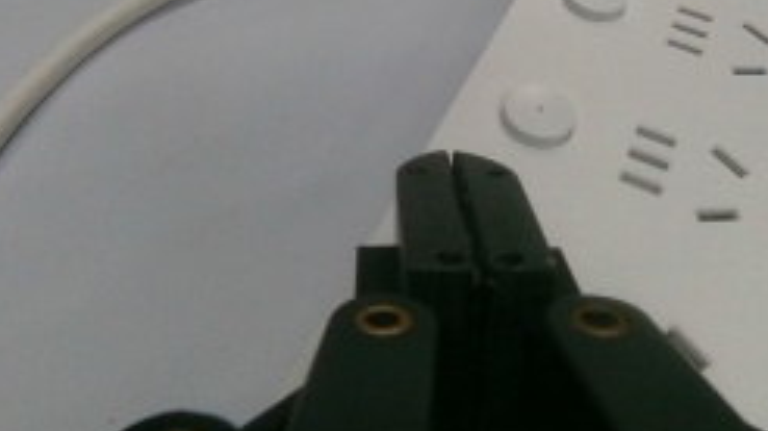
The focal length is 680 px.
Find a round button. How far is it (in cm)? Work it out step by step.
Pixel: (535, 110)
Edges: (504, 117), (572, 117)
Size in the image = 572 − 504 = 68 px
Physical size ≈ 1.4 cm
Depth = focal length × physical size / size in the image = 680 × 1.4 / 68 = 14.0 cm
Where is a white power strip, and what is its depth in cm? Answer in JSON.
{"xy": [635, 98], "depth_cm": 13.8}
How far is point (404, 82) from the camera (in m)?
0.180
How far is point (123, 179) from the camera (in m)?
0.157
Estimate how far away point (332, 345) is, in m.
0.067
